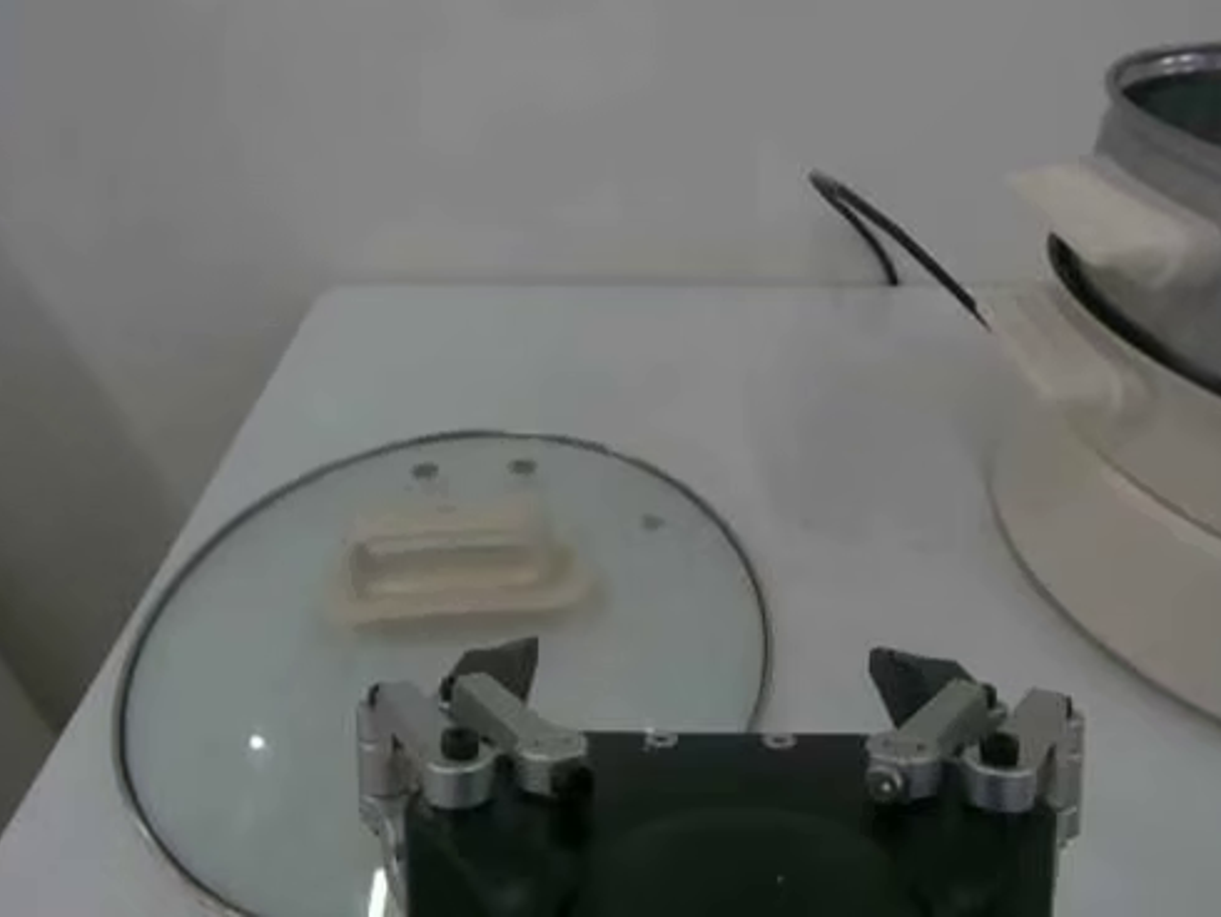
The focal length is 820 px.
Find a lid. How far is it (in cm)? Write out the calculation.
Position in the image: (250, 666)
Edge pixels: (127, 796), (709, 511)
Size in pixels = √((709 - 127)² + (796 - 511)²) = 648 px
True size ≈ 28.2 cm
Distance from the camera = focal length × true size / size in pixels = 820 × 28.2 / 648 = 35.7 cm
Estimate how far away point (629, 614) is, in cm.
38.5
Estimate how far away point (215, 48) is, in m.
0.53
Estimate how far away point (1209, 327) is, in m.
0.29
